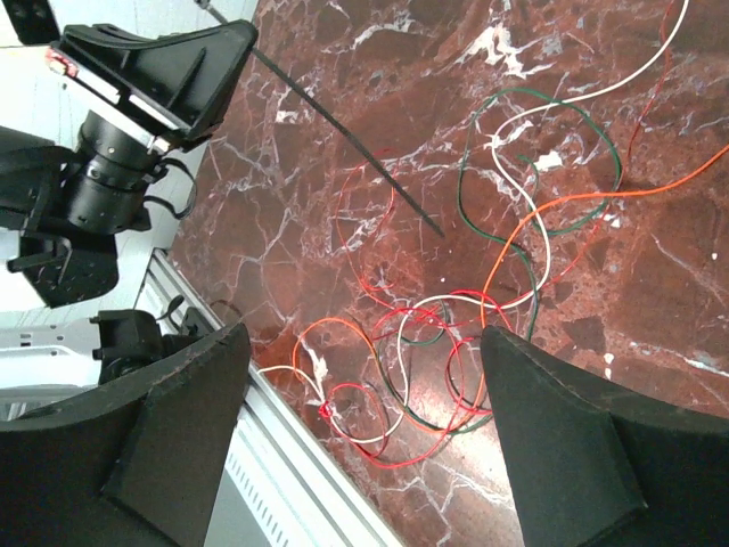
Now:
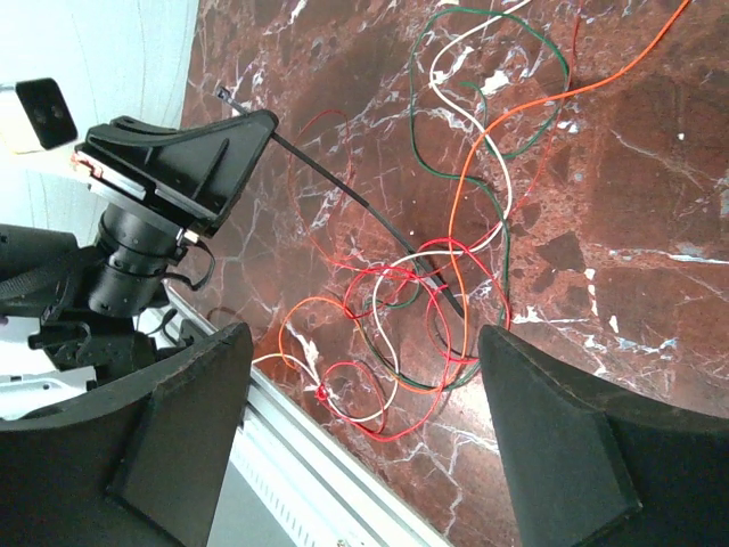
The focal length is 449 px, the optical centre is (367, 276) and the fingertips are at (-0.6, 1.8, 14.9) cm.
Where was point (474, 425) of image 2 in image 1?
[474, 472]
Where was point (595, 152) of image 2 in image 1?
[632, 249]
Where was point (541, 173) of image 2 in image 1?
[580, 257]
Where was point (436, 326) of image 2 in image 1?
[452, 372]
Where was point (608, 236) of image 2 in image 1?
[632, 328]
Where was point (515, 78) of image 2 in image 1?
[569, 162]
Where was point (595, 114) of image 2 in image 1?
[638, 215]
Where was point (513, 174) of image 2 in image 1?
[552, 251]
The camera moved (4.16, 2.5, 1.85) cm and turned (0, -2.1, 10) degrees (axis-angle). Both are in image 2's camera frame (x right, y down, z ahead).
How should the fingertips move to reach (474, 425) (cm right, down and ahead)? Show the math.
Match in image 1: (474, 472)
Lens distortion: small
With the camera's turn undone = (474, 472) rotated by (0, 2.1, -10) degrees = (524, 451)
Parallax in x = 524 - 474 = 50 px
Pixels from centre = 524 - 367 = 157 px
Depth = (focal length × move right - pixels from centre × move ahead) / parallax = (449 × 4.16 - 157 × 1.85) / 50 = (1867.84 - 290.45) / 50 = 1577.39 / 50 = 31.5 cm
Right of the camera = (x - centre x) × depth / focal length = (474 - 367) × 31.5 / 449 = 7.5 cm
Down from the camera = (y - centre y) × depth / focal length = (425 - 276) × 31.5 / 449 = 10.5 cm
Offset = (right, down, depth) - fingertips = (7.5, 10.5, 31.5) - (-0.6, 1.8, 14.9) = (8.1, 8.7, 16.6) cm
Between the fingers? no
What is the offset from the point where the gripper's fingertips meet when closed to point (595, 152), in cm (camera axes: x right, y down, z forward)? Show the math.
Match in image 1: (632, 249)
Lens distortion: small
With the camera's turn undone = (632, 249) rotated by (0, 2.1, -10) degrees = (646, 200)
Parallax in x = 646 - 595 = 51 px
Pixels from centre = 646 - 367 = 279 px
Depth = (focal length × move right - pixels from centre × move ahead) / parallax = (449 × 4.16 - 279 × 1.85) / 51 = (1867.84 - 516.15) / 51 = 1351.69 / 51 = 26.5 cm
Right of the camera ≈ 13.6 cm
Down from the camera ≈ -7.5 cm
Offset = (right, down, depth) - fingertips = (13.6, -7.5, 26.5) - (-0.6, 1.8, 14.9) = (14.2, -9.3, 11.6) cm
Between the fingers? no
